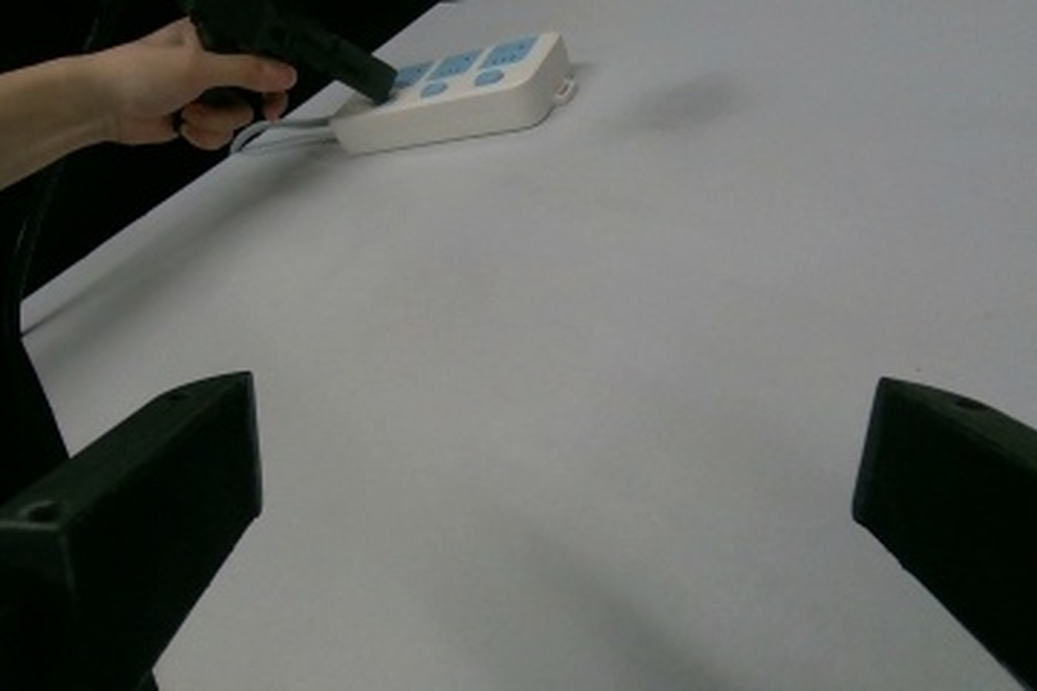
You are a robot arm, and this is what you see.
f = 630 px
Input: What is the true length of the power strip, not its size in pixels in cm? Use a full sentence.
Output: Measured along its longest side, the power strip is about 16.8 centimetres.
